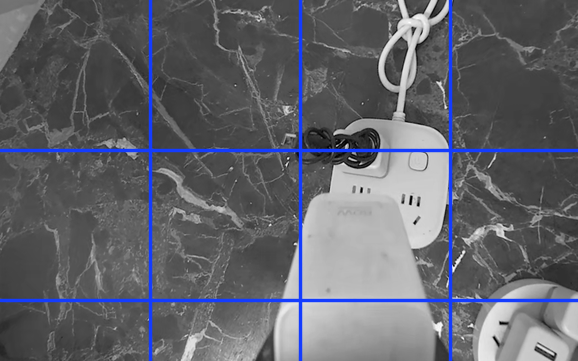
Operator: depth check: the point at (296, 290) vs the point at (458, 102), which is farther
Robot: That would be the point at (458, 102).
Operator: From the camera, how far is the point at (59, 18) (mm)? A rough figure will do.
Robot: The camera is 506 mm from the point at (59, 18).
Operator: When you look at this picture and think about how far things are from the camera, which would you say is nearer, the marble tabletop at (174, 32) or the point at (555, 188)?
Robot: The point at (555, 188), by the look of it.
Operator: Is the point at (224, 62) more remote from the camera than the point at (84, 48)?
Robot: No.
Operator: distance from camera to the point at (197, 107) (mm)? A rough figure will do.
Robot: The depth is 420 mm.
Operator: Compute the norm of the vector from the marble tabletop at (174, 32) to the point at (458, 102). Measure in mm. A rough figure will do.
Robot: Straight line: 324 mm.
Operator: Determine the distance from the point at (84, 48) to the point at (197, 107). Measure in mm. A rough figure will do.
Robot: That's roughly 178 mm.
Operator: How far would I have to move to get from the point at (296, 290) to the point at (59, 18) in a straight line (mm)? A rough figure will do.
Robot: Approximately 556 mm.
